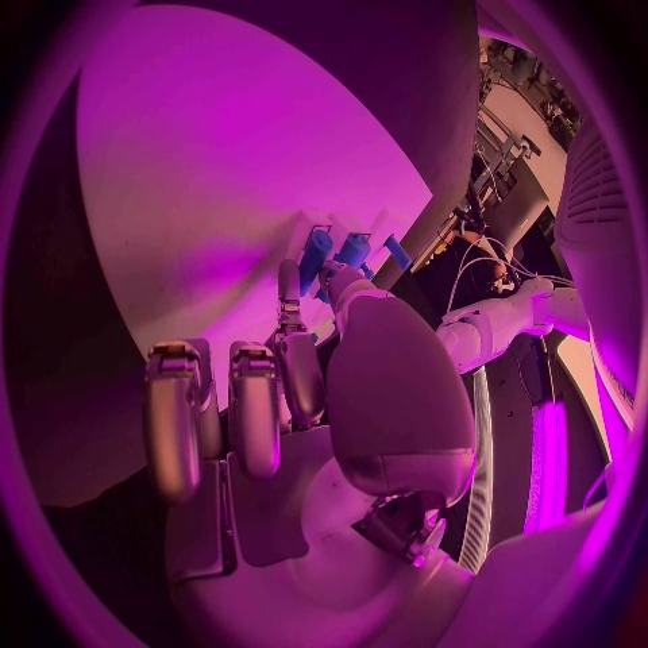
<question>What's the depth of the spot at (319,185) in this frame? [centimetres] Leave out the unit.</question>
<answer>10.1</answer>
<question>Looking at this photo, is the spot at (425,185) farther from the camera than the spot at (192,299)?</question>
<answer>Yes</answer>
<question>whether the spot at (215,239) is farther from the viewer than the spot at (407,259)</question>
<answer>No</answer>
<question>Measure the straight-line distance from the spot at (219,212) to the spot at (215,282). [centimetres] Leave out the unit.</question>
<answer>3.9</answer>
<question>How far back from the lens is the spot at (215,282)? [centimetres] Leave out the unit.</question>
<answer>10.0</answer>
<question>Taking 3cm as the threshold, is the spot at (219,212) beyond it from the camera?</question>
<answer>Yes</answer>
